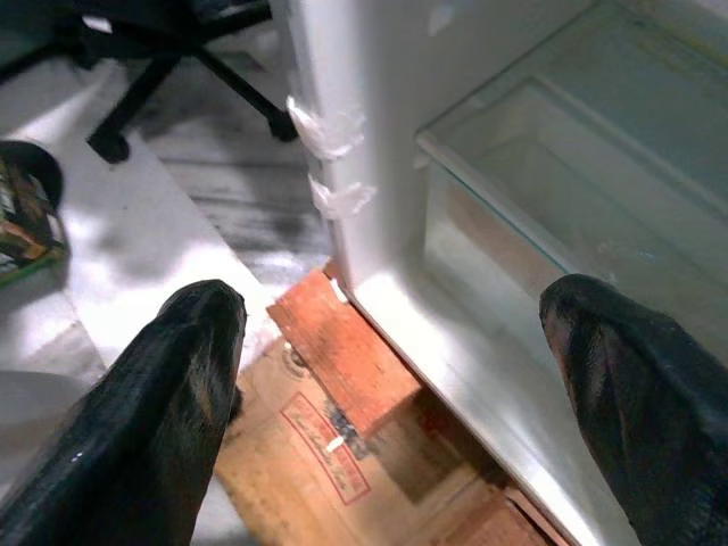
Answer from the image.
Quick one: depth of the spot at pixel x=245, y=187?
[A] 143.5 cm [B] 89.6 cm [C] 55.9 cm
[B] 89.6 cm
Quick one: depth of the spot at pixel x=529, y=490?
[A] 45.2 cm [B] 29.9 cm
[A] 45.2 cm
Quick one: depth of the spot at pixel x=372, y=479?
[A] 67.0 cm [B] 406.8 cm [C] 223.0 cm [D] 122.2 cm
[A] 67.0 cm
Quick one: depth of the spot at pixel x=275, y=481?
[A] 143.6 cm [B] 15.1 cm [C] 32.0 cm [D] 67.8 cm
[D] 67.8 cm
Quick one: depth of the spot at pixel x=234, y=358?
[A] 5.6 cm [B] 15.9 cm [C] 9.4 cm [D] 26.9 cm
[C] 9.4 cm
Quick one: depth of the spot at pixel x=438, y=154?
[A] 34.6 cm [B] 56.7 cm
[A] 34.6 cm
